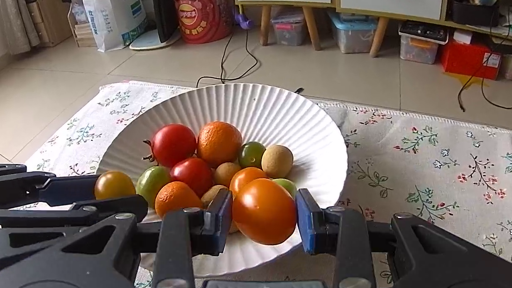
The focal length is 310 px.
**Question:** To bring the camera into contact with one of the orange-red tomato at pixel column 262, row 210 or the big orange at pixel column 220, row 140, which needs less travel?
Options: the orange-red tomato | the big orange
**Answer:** the orange-red tomato

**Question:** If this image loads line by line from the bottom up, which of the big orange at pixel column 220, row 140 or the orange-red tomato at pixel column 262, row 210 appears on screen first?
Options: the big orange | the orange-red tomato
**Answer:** the orange-red tomato

